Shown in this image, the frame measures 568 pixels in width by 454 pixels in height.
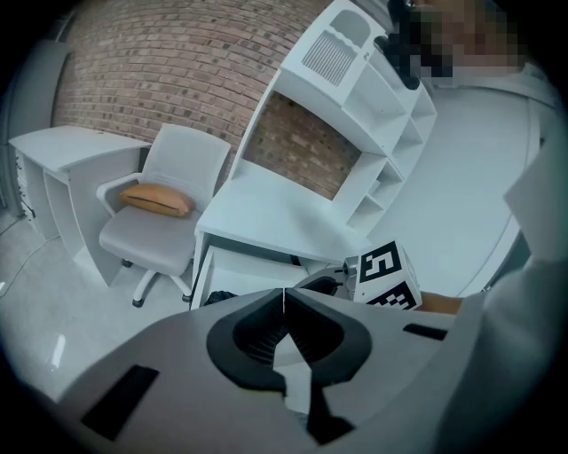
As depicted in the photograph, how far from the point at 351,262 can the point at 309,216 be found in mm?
443

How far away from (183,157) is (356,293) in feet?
3.011

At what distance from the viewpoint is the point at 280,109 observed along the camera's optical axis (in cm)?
64.6

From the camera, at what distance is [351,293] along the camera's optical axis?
0.517 ft

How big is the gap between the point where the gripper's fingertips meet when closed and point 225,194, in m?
0.383

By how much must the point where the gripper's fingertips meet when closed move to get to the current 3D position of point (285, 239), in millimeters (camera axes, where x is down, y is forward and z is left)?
(-12, 238, 3)

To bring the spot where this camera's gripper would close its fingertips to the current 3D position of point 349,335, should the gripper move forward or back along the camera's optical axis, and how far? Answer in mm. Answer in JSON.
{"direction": "back", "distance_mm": 68}

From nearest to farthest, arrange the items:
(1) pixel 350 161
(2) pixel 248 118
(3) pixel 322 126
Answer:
1. (2) pixel 248 118
2. (3) pixel 322 126
3. (1) pixel 350 161

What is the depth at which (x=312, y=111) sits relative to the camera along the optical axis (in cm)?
61.6

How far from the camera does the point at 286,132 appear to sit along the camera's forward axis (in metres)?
0.729

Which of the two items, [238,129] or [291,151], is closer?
[238,129]

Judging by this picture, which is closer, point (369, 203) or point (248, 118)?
point (248, 118)

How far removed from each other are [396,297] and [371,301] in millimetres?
24

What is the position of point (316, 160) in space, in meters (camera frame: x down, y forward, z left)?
(-0.439, 0.865, -0.229)

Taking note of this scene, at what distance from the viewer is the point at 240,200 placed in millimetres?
416

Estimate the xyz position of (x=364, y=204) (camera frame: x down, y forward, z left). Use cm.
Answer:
(-15.7, 96.6, -64.3)

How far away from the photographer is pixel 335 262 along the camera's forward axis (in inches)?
15.57

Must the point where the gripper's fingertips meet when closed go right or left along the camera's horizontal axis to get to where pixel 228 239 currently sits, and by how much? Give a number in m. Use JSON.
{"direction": "left", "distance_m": 0.219}

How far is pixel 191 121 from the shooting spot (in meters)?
0.571

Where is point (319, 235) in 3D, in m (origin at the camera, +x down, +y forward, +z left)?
(0.041, 0.481, -0.131)

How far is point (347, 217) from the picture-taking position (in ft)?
2.593

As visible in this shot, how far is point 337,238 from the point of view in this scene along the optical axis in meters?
0.561

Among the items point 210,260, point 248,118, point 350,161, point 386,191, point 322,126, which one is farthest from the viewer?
point 350,161

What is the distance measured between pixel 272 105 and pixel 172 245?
0.899 m

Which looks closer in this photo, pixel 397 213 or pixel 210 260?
pixel 210 260

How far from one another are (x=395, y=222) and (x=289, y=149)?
0.967 m

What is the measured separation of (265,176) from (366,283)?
0.759 metres
